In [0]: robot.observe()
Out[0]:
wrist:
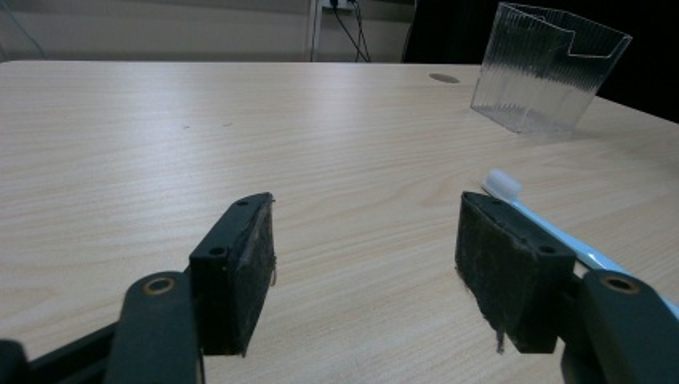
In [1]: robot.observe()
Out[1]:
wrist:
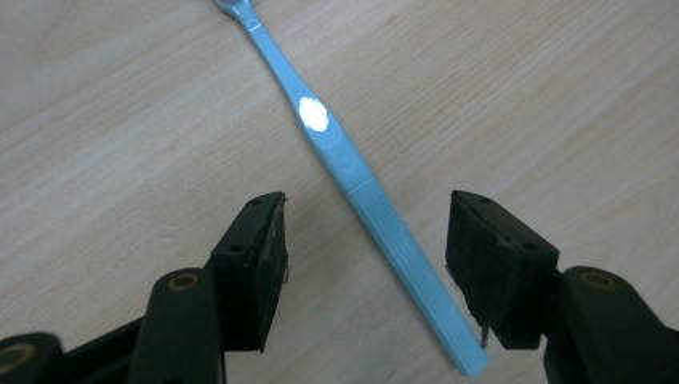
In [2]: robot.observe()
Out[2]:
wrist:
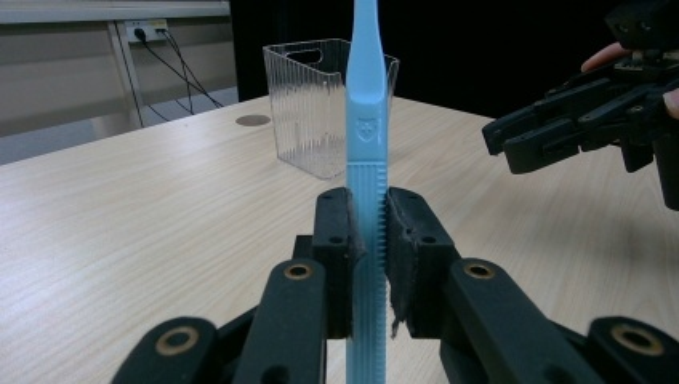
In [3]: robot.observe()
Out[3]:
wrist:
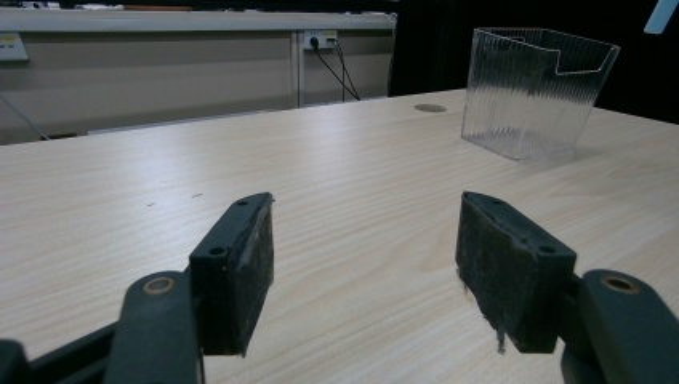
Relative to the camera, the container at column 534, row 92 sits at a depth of 312 mm.
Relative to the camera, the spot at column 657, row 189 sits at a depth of 307 mm.
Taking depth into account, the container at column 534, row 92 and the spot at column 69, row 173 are 410 mm apart.
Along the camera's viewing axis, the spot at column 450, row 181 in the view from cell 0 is 268 mm out.
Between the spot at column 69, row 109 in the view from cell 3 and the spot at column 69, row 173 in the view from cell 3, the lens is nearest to the spot at column 69, row 173 in the view from cell 3.
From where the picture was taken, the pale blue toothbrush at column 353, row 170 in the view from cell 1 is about 127 mm away.
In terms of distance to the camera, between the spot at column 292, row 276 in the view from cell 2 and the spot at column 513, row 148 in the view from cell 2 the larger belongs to the spot at column 513, row 148 in the view from cell 2.
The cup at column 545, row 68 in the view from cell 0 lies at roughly 334 mm from the camera.
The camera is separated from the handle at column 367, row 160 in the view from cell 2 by 90 mm.
